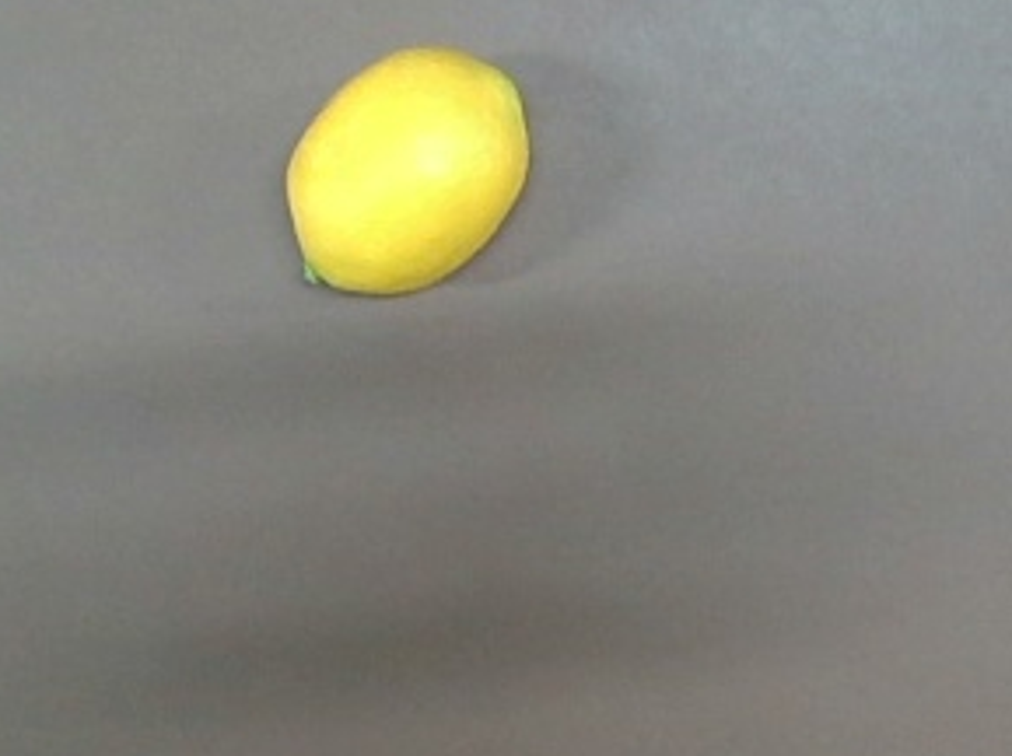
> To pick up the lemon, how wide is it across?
0.072 meters
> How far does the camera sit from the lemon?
0.399 meters
